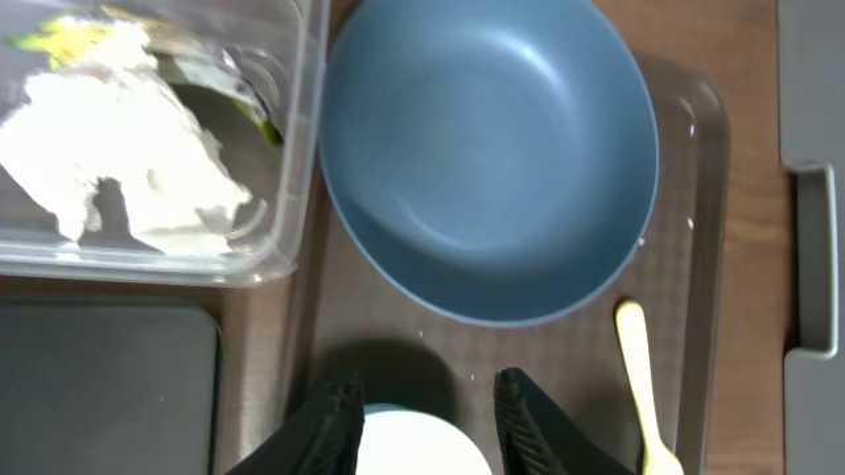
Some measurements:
The gripper's vertical error to the white bowl at (416, 445), expressed in its own frame, is 5 in down.
Horizontally, the dark-blue bowl at (489, 152) is offset from the gripper to the right.
The forward offset of the dark-blue bowl at (489, 152) from the gripper's fingertips along the gripper's pointing direction is 8 in.
Measured along the approach axis, the fingertips are short of the white bowl at (416, 445) by 3 in.
